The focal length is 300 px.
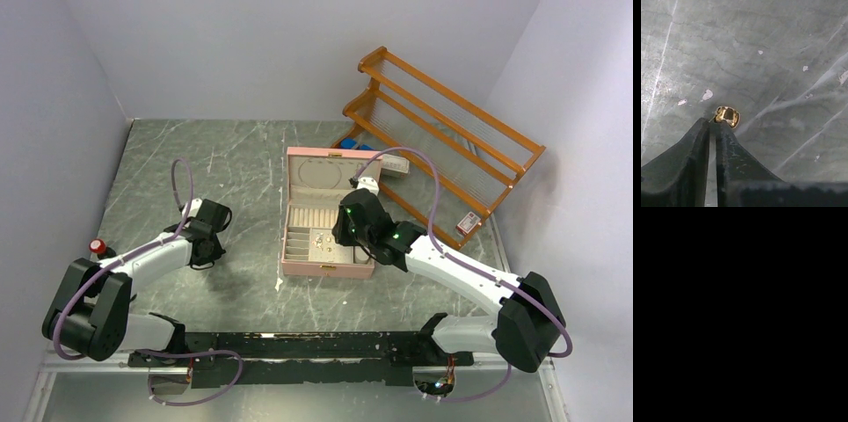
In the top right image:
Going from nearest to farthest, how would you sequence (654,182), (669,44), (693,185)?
(654,182) → (693,185) → (669,44)

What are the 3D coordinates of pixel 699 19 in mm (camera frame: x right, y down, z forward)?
(-20, -38, 134)

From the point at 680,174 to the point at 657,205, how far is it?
0.031 meters

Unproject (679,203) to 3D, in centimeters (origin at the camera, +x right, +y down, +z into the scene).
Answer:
(-1.6, 2.5, 7.3)

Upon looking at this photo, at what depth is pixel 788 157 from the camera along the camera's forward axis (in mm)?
162

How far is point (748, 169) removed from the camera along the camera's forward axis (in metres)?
0.086

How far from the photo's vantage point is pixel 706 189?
0.547 feet

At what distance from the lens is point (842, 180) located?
16.9 centimetres

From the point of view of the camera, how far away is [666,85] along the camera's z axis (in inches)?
5.67

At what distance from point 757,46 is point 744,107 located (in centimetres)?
3.1

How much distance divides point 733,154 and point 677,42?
66 millimetres

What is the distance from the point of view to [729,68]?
0.470 ft

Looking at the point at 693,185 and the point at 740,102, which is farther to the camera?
the point at 740,102

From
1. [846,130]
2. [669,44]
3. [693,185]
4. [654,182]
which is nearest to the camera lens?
[654,182]

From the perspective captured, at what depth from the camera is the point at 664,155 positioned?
0.314ft

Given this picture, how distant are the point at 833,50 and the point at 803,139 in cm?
4.8

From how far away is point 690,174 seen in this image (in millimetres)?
95

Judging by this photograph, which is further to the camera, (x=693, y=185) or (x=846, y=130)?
(x=846, y=130)

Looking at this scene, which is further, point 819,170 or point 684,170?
point 819,170

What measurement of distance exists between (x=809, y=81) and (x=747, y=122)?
3.7cm

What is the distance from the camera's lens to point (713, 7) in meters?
0.133

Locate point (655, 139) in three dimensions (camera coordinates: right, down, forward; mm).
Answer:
(-47, 19, 154)

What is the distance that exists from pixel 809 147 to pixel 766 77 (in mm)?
45
